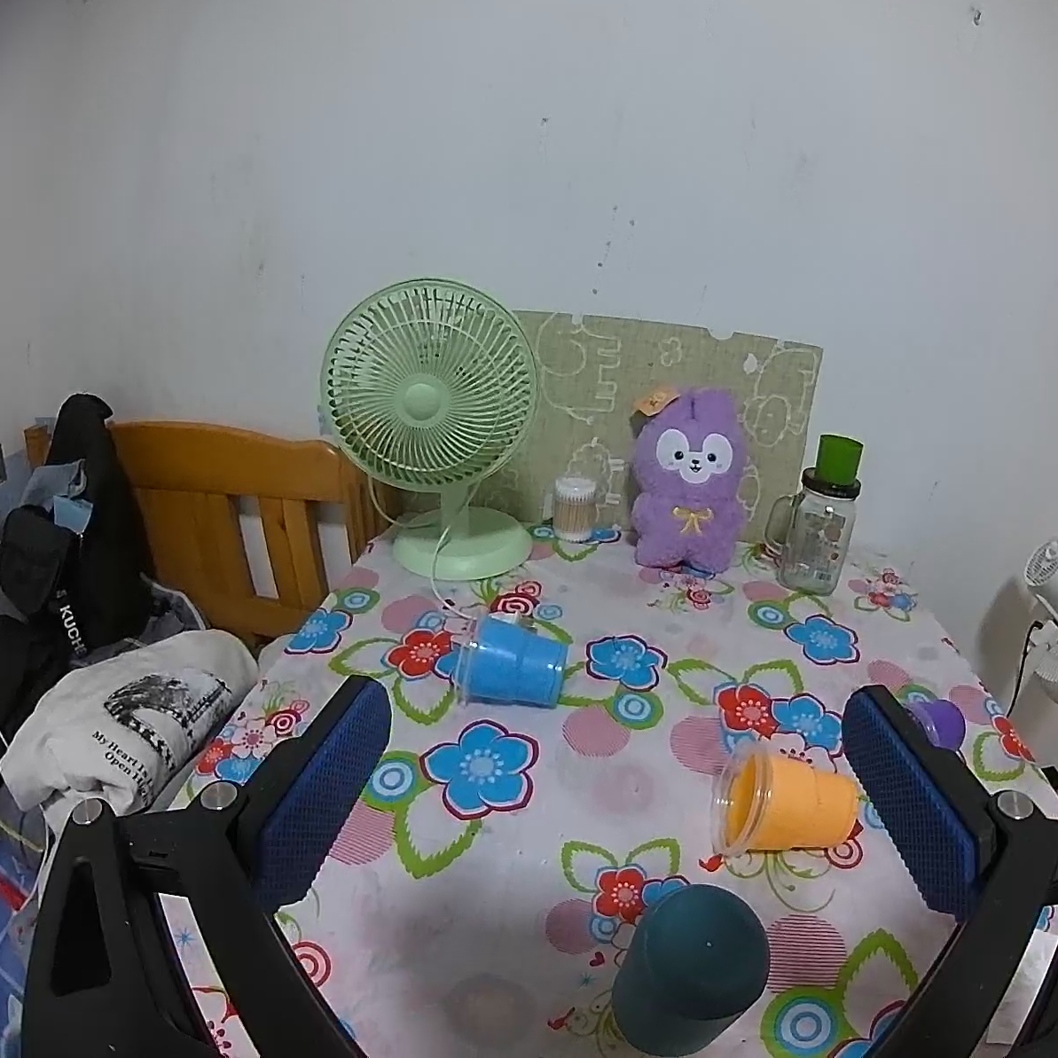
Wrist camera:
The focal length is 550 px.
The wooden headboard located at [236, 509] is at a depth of 737 millimeters.
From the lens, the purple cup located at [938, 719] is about 341 millimeters away.
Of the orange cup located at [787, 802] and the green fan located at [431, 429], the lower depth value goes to the orange cup.
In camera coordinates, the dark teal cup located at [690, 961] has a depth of 153 millimeters.
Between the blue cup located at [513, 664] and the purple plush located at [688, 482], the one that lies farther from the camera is the purple plush.
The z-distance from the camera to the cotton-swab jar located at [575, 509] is 702 millimeters.
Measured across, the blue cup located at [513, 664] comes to 83 millimeters.
